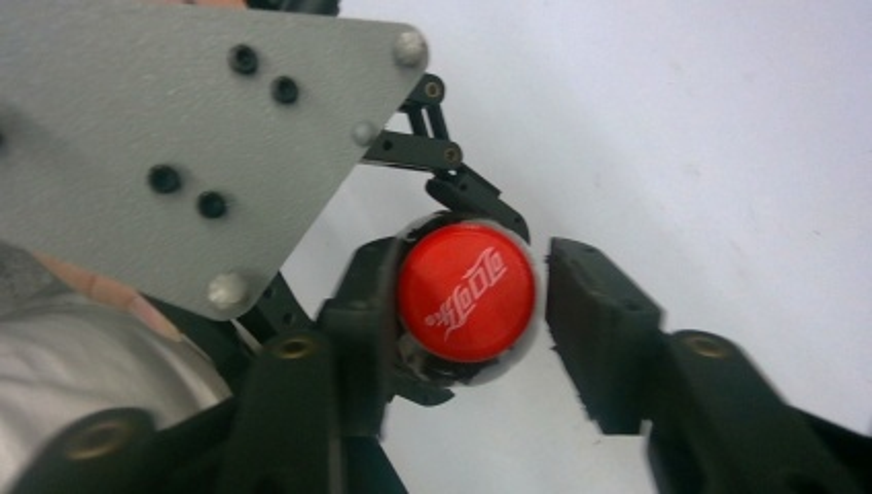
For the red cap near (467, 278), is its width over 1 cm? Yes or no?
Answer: Yes
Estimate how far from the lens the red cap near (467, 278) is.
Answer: Maybe 9 cm.
